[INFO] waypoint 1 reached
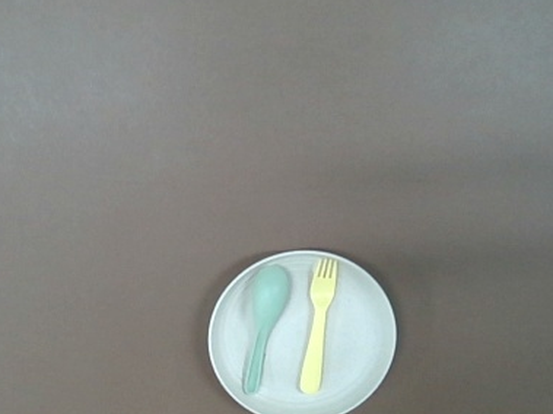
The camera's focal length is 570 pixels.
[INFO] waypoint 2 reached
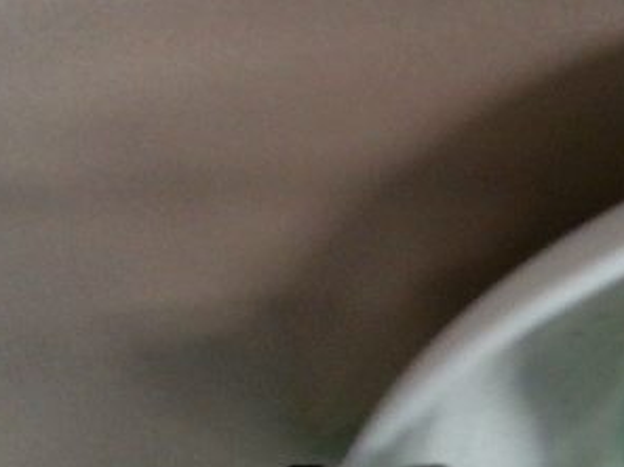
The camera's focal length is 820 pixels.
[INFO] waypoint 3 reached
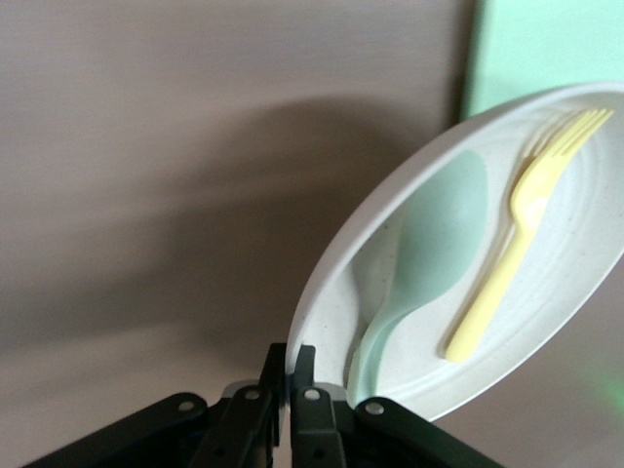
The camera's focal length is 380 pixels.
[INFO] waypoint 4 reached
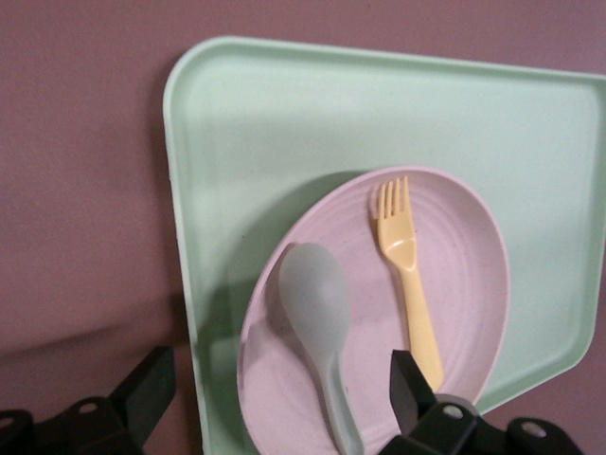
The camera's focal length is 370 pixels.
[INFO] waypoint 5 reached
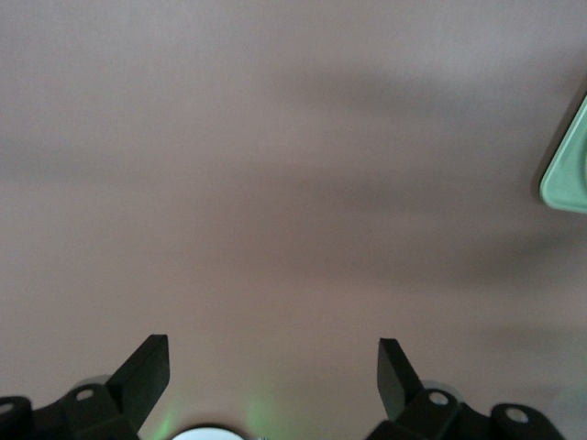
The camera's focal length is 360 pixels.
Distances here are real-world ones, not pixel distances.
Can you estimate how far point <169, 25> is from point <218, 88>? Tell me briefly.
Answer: roughly 70 mm
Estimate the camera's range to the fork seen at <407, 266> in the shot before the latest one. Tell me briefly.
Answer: 229 mm.
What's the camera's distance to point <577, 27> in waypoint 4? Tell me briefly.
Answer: Its depth is about 297 mm.
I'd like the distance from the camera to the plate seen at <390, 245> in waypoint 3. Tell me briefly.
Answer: Close to 156 mm.
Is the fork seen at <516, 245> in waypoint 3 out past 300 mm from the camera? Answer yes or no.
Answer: no
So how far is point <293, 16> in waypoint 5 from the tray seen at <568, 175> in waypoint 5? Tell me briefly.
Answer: I'd say 381 mm.
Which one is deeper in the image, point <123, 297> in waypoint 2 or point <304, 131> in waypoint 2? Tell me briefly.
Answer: Point <123, 297> in waypoint 2 is the farther one.
